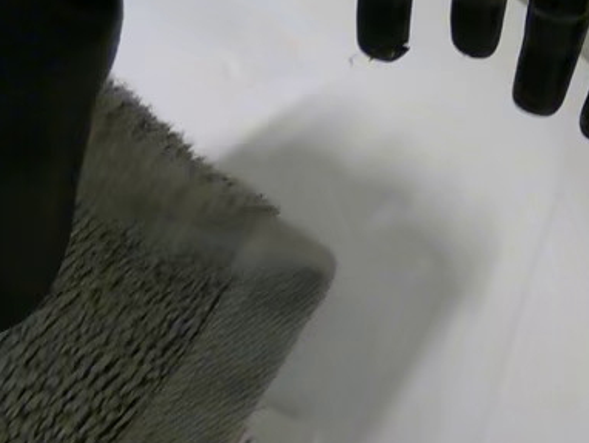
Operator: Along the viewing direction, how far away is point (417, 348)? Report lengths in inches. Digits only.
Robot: 7.7
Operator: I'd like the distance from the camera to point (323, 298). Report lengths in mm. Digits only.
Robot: 189
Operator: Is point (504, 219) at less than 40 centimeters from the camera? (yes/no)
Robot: yes
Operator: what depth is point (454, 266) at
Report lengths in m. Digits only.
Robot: 0.233
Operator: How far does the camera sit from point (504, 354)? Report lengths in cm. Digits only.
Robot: 21.6
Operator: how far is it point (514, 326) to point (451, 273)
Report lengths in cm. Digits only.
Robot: 3.3
